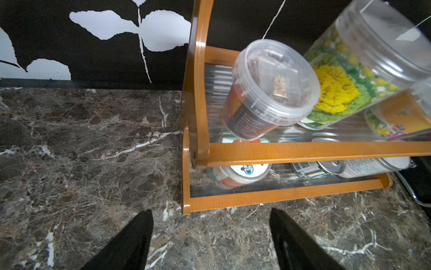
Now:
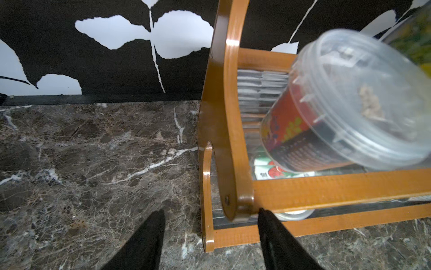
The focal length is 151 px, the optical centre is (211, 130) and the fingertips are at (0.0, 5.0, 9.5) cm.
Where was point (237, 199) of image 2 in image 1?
[197, 153]
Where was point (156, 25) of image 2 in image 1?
[143, 21]
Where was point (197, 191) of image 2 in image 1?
[178, 167]
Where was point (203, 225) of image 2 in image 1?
[182, 194]
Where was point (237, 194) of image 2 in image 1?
[198, 150]
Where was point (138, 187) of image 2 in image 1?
[125, 163]
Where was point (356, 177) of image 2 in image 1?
[287, 144]
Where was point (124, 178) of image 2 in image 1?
[112, 155]
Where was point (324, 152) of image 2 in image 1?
[253, 117]
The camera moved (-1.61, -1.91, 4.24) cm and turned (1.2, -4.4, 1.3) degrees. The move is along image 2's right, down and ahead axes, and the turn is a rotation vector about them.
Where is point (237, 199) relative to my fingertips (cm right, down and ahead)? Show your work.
Same point in image 1: (197, 153)
Lens distortion: small
Without the rotation = (197, 153) rotated by (-1.2, 4.4, -1.3) degrees = (209, 156)
Disparity in y = 156 − 199 = -43 px
Pixels from centre = 156 − 130 = 26 px
Depth = (focal length × move down − pixels from centre × move ahead) ÷ disparity = (151 × (-1.91) − 26 × 4.24) ÷ (-43) = (-288.41 − 110.24) ÷ (-43) = -398.65 ÷ (-43) = 9.3 cm
Right of the camera ≈ 1.6 cm
Down from the camera ≈ 4.0 cm
Offset = (right, down, depth) − fingertips = (1.6, 4.0, 9.3) − (0.0, 5.0, 9.5) = (1.6, -1.0, -0.2) cm
Is that point where the fingertips would close? maybe
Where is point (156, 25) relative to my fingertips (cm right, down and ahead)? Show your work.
Same point in image 1: (143, 21)
Lens distortion: small
Without the rotation = (143, 21) rotated by (-1.2, 4.4, -1.3) degrees = (155, 30)
Disparity in y = 30 − 25 = 5 px, too small to triangulate
Depth ≈ 21.3 cm
Right of the camera ≈ -7.8 cm
Down from the camera ≈ -13.9 cm
Offset = (right, down, depth) − fingertips = (-7.8, -13.9, 21.3) − (0.0, 5.0, 9.5) = (-7.8, -18.9, 11.8) cm
Is that point where the fingertips would close? no
